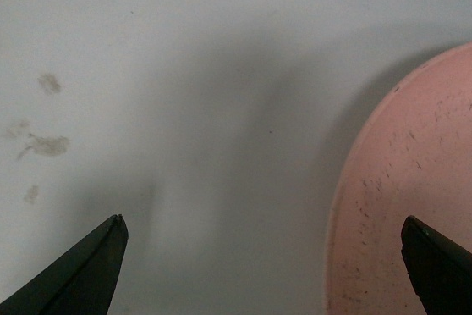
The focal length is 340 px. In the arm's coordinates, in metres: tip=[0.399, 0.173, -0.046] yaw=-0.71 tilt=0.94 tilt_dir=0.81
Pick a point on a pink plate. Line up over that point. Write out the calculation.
Pink plate: at (423, 158)
Where the gripper would land: (238, 238)
Offset right in the image ≈ 0.081 m
Offset up in the image ≈ 0.034 m
Image right, in the arm's axes = (cos(yaw), sin(yaw)) = (cos(-0.71), sin(-0.71)) = (0.758, -0.652)
Image up, in the arm's axes = (-sin(yaw), cos(yaw)) = (0.652, 0.758)
Move = offset right × image right + offset up × image up = 0.081 × (0.758, -0.652) + 0.034 × (0.652, 0.758) = (0.084, -0.027) m
Target = tip + move = (0.399, 0.173) + (0.084, -0.027) = (0.483, 0.146) m
Distance to move = √(0.084² + (-0.027)²) = 0.088 m
Lined up already (within 0.02 m)? 0.088 ≥ 0.02, so no
